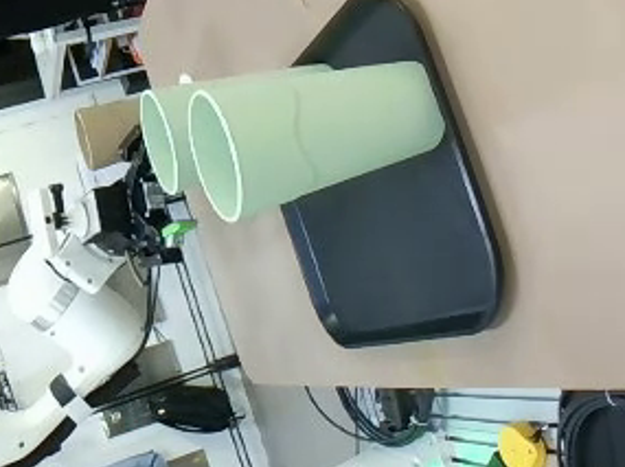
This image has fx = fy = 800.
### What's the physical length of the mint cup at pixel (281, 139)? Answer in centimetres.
16.7 centimetres

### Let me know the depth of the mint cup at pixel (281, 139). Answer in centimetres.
47.4 centimetres

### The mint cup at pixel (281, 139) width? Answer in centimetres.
7.2 centimetres

